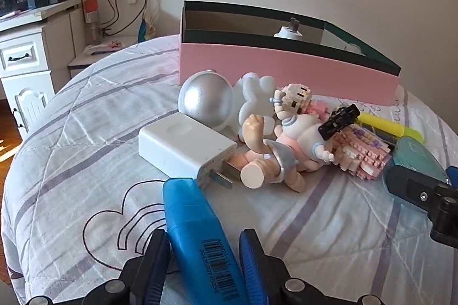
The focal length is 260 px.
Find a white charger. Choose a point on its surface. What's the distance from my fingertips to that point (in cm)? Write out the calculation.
Where the fingertips would meet: pixel (201, 237), depth ~ 13.1 cm
White charger: pixel (185, 146), depth ~ 14.8 cm
Forward = object depth - fingertip depth = 14.8 - 13.1 = 1.7 cm
Right of the fingertips ~ -0.9 cm
Down from the fingertips ~ -4.8 cm
Straight-line distance = sqrt(forward**2 + right**2 + down**2) = sqrt(1.7**2 + (-0.9)**2 + (-4.8)**2) = 5.2 cm
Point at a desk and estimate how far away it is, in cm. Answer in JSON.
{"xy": [9, 36], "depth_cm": 73.6}
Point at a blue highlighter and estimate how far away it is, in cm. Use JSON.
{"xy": [208, 272], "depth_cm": 9.8}
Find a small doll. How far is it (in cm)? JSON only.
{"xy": [267, 163], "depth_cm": 13.8}
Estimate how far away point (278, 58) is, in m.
0.241
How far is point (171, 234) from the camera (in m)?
0.112
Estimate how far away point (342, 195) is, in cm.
15.6
